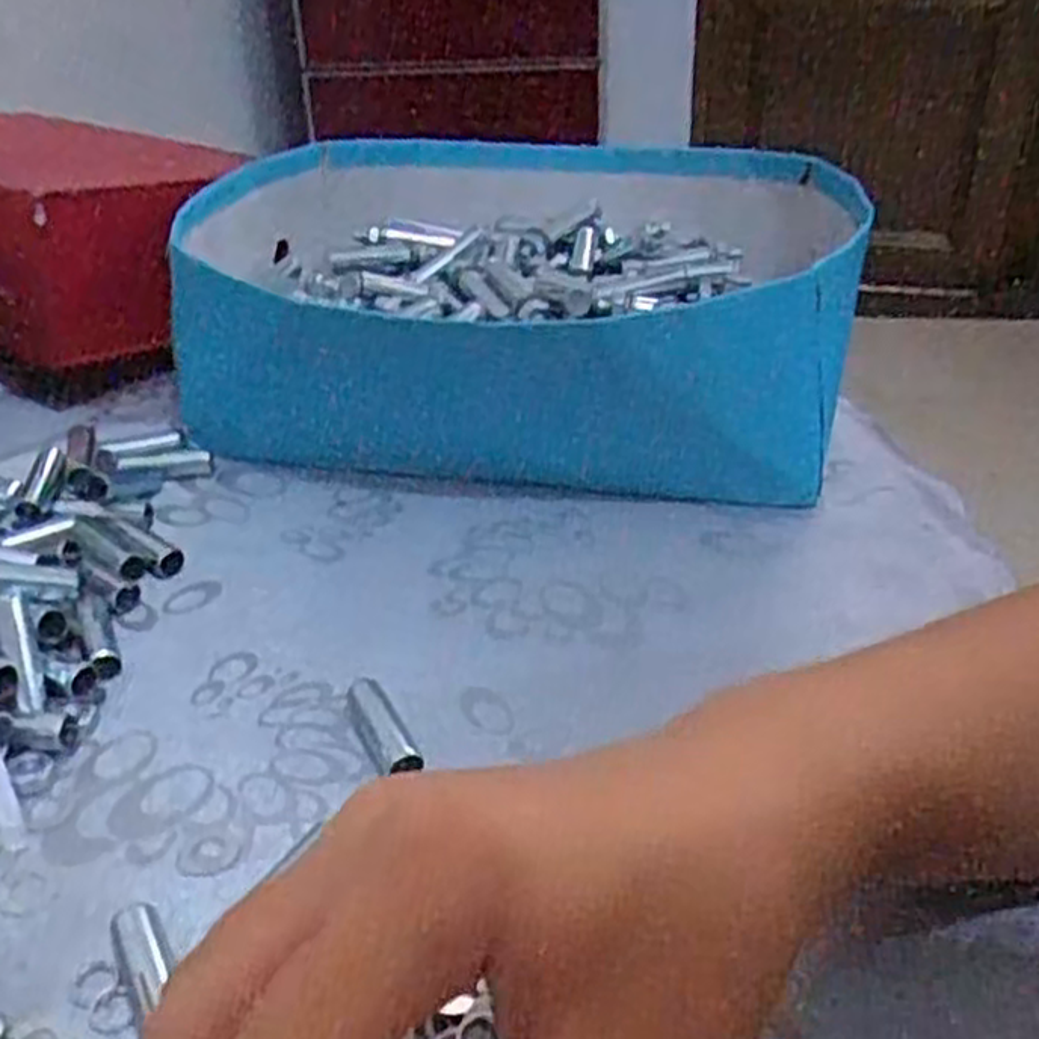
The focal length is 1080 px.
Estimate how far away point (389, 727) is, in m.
0.32
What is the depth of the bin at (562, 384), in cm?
52.0
